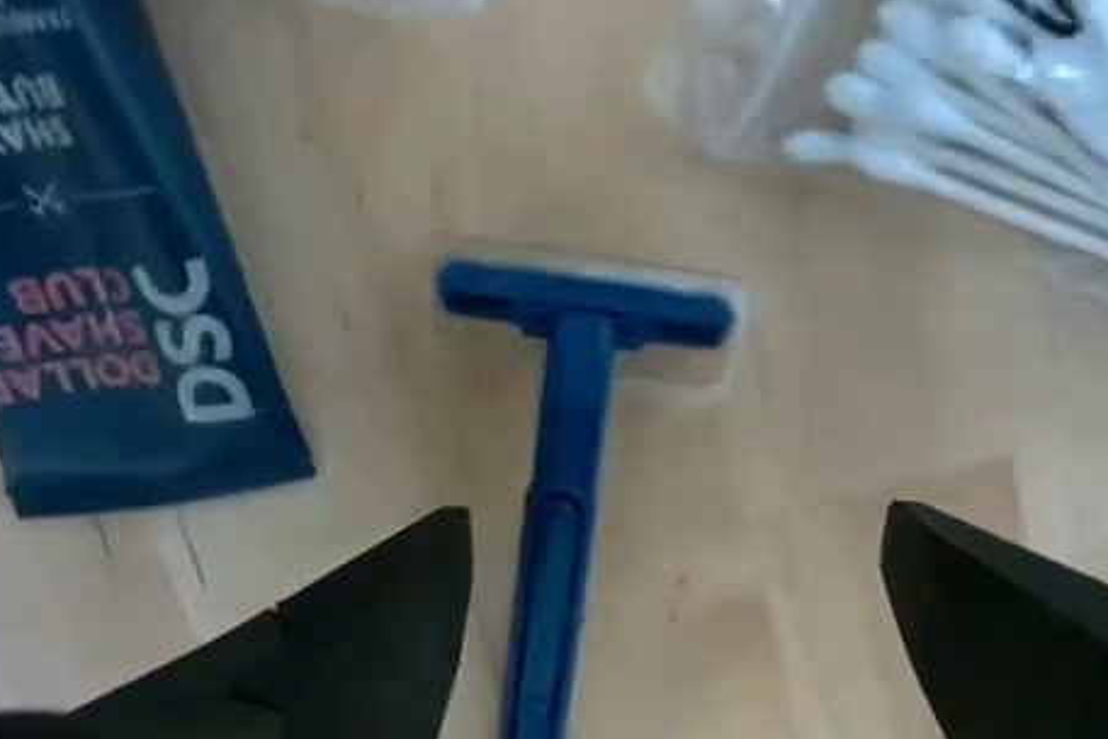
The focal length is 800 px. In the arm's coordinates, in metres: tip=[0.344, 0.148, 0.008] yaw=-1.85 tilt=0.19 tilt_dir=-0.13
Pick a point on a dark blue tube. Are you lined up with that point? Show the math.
Dark blue tube: at (91, 249)
Where the gripper would land: (691, 517)
Offset right in the image ≈ -0.079 m
Offset up in the image ≈ 0.040 m
Image right, in the arm's axes = (cos(yaw), sin(yaw)) = (cos(-1.85), sin(-1.85)) = (-0.276, -0.961)
Image up, in the arm's axes = (-sin(yaw), cos(yaw)) = (0.961, -0.276)
Move = offset right × image right + offset up × image up = -0.079 × (-0.276, -0.961) + 0.040 × (0.961, -0.276) = (0.060, 0.065) m
Goal = tip + move = (0.344, 0.148) + (0.060, 0.065) = (0.404, 0.213) m
Distance to move = √(0.060² + 0.065²) = 0.088 m
Lined up (within 0.02 m)? 0.088 ≥ 0.02, so no
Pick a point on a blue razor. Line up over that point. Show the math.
Blue razor: at (552, 516)
Where the gripper would land: (691, 517)
Offset right in the image ≈ -0.020 m
Offset up in the image ≈ 0.003 m
Image right, in the arm's axes = (cos(yaw), sin(yaw)) = (cos(-1.85), sin(-1.85)) = (-0.276, -0.961)
Image up, in the arm's axes = (-sin(yaw), cos(yaw)) = (0.961, -0.276)
Move = offset right × image right + offset up × image up = -0.020 × (-0.276, -0.961) + 0.003 × (0.961, -0.276) = (0.008, 0.018) m
Goal = tip + move = (0.344, 0.148) + (0.008, 0.018) = (0.352, 0.166) m
Distance to move = √(0.008² + 0.018²) = 0.01970 m
Lined up to begin with (within 0.02 m)? 0.01970 < 0.02, so yes
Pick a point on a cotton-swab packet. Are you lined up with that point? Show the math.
Cotton-swab packet: at (1087, 149)
Where the gripper would land: (691, 517)
Offset right in the image ≈ 0.050 m
Offset up in the image ≈ 0.054 m
Image right, in the arm's axes = (cos(yaw), sin(yaw)) = (cos(-1.85), sin(-1.85)) = (-0.276, -0.961)
Image up, in the arm's axes = (-sin(yaw), cos(yaw)) = (0.961, -0.276)
Move = offset right × image right + offset up × image up = 0.050 × (-0.276, -0.961) + 0.054 × (0.961, -0.276) = (0.038, -0.063) m
Goal = tip + move = (0.344, 0.148) + (0.038, -0.063) = (0.382, 0.085) m
Distance to move = √(0.038² + (-0.063)²) = 0.074 m
Lined up (within 0.02 m)? 0.074 ≥ 0.02, so no
